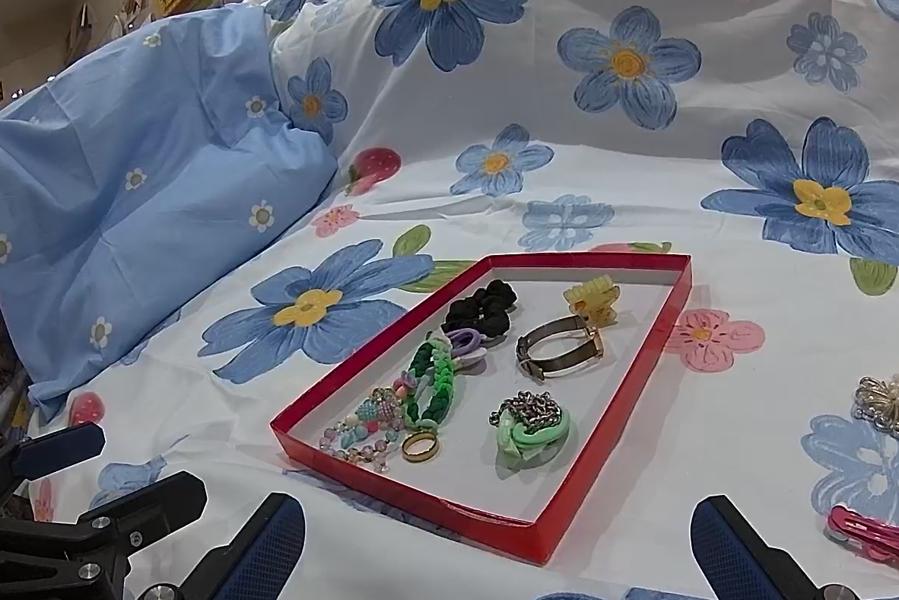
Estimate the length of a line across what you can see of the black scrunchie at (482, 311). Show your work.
Physical size ≈ 4.9 cm
Opposite edges: (452, 302), (507, 311)
Apparent size = sqrt((507 - 452)^2 + (311 - 302)^2) = 56 px
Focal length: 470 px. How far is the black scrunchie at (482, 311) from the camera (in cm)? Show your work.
Depth = focal length * physical size / apparent size = 470 * 4.9 / 56 = 41.1 cm
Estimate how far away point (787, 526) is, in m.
0.17
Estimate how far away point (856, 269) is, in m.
0.31
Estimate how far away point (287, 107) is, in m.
0.76
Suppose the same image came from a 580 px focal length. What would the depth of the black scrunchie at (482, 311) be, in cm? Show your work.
Depth = focal length * physical size / apparent size = 580 * 4.9 / 56 = 50.8 cm
